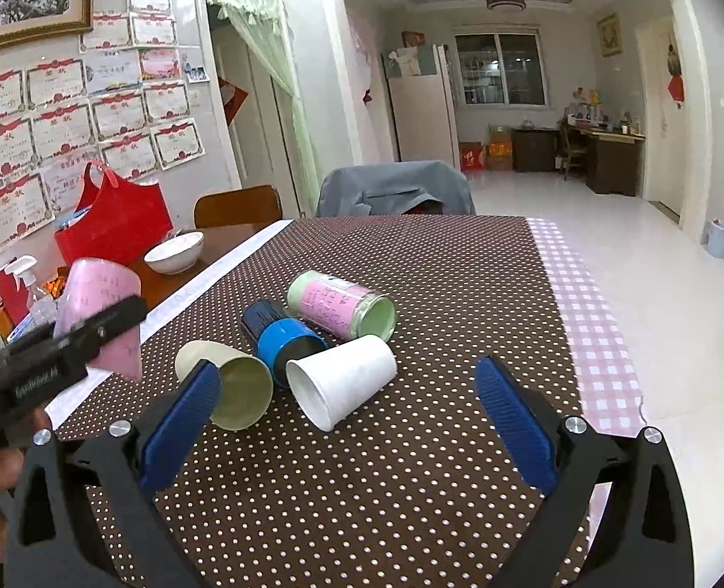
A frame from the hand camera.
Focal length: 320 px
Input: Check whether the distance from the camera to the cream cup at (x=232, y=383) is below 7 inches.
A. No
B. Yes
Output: A.
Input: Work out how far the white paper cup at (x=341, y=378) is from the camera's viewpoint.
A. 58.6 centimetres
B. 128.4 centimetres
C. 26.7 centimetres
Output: C.
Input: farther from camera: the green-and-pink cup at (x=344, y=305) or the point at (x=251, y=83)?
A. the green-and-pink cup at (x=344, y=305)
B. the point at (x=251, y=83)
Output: B.
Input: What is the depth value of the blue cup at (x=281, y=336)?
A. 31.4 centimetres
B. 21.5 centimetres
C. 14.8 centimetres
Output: A.
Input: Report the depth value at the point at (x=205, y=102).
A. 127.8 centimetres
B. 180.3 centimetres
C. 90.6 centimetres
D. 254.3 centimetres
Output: A.
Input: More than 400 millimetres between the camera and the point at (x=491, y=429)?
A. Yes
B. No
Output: B.
